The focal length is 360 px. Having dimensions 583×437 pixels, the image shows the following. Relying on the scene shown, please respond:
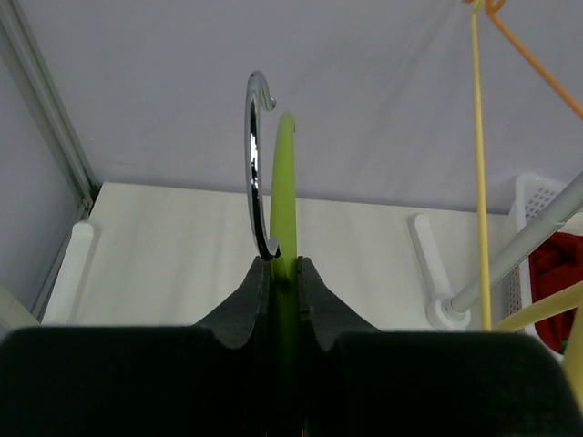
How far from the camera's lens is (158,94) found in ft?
1.58

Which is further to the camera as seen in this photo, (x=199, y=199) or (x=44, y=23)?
(x=199, y=199)

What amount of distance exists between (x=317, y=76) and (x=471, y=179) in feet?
1.14

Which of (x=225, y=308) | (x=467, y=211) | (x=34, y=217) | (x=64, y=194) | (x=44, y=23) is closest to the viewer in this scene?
(x=225, y=308)

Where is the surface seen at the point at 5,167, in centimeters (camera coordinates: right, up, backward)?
(-34.7, 6.6, -42.3)

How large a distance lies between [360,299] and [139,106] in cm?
42.7

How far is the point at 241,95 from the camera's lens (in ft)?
1.59

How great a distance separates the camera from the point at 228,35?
422 millimetres

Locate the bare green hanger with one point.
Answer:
(284, 182)

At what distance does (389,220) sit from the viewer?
65.0 centimetres

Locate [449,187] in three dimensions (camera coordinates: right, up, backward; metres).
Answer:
(0.285, 0.063, -0.643)

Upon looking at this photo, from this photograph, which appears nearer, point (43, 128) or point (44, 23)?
point (44, 23)

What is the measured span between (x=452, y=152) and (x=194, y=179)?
435mm

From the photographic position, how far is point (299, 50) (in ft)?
1.44

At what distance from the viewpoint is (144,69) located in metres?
0.45

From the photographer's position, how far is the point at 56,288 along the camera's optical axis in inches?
18.33

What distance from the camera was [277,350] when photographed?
10.8 centimetres

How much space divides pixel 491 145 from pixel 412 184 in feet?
0.45
